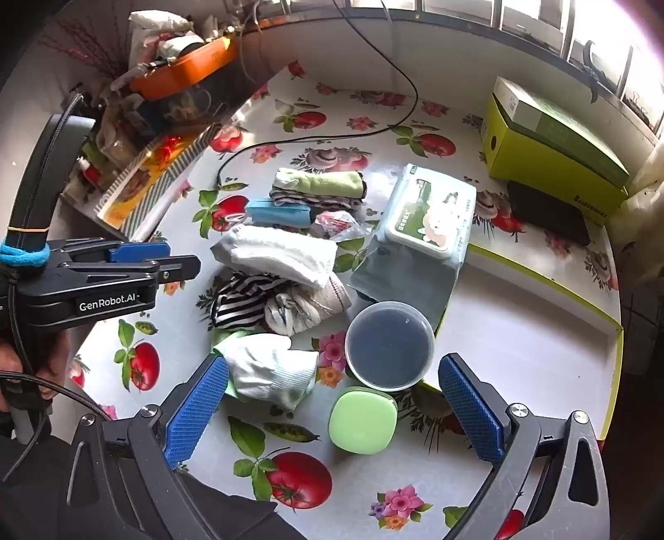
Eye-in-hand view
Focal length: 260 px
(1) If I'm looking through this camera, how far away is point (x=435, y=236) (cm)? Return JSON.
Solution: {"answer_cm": 21.3}
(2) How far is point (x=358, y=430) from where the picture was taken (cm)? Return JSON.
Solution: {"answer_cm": 16.3}
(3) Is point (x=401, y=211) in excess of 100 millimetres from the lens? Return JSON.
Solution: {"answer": true}
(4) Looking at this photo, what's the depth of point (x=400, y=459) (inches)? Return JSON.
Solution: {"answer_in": 7.7}
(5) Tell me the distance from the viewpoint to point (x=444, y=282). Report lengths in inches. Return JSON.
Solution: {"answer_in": 8.4}
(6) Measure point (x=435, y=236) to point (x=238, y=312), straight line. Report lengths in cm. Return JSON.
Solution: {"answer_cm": 20.6}
